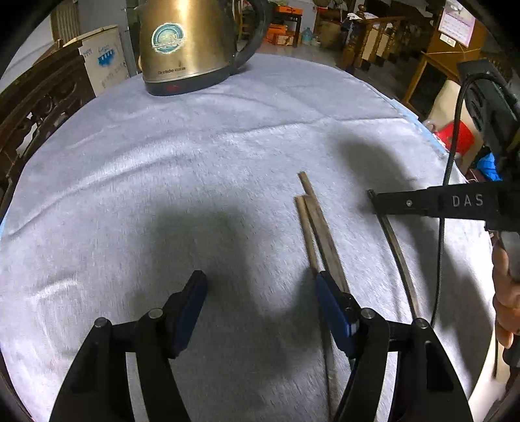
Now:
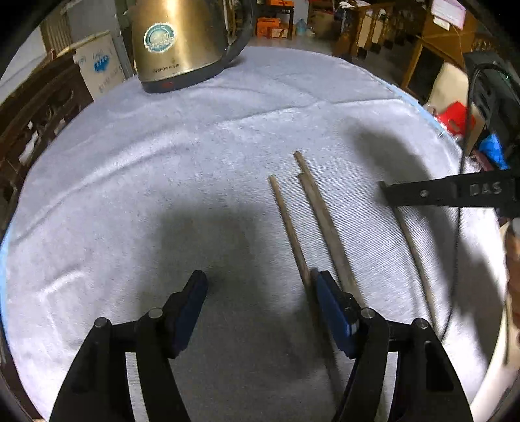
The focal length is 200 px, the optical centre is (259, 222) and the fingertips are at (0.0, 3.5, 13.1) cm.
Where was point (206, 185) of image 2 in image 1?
[207, 201]
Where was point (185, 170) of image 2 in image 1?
[187, 183]
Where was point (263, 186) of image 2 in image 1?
[267, 207]
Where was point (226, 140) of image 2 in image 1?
[230, 154]
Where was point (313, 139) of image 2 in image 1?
[318, 158]
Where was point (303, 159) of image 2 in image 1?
[308, 181]
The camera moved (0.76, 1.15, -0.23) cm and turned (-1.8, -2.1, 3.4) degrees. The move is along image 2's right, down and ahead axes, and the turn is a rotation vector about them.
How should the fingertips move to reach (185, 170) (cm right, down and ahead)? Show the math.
Same point in image 1: (187, 183)
Lens distortion: too large to triangulate
Depth ≈ 16.9 cm
Right of the camera ≈ -6.8 cm
Down from the camera ≈ -4.7 cm
From the fingertips = (right, down, depth) − fingertips = (-6.8, -4.7, 16.9) − (0.0, 3.5, 13.1) = (-6.8, -8.2, 3.8) cm
Between the fingers? no
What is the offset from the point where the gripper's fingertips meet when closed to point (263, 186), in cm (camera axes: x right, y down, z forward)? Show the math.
Same point in image 1: (267, 207)
Lens distortion: small
Without the rotation = (267, 207) rotated by (1.8, 2.1, -3.4) degrees = (273, 200)
Parallax in y = 200 − 186 = 14 px
Pixels from centre = 200 − 222 = -22 px
Depth = (focal length × move down − pixels from centre × move ahead) / parallax = (200 × 1.15 − (-22) × (-0.23)) / 14 = (230 − 5.06) / 14 = 224.94 / 14 = 16.1 cm
Right of the camera = (x − centre x) × depth / focal length = (263 − 259) × 16.1 / 200 = 0.3 cm
Down from the camera = (y − centre y) × depth / focal length = (186 − 222) × 16.1 / 200 = -2.9 cm
From the fingertips = (right, down, depth) − fingertips = (0.3, -2.9, 16.1) − (0.0, 3.5, 13.1) = (0.3, -6.4, 3.0) cm
Between the fingers? no
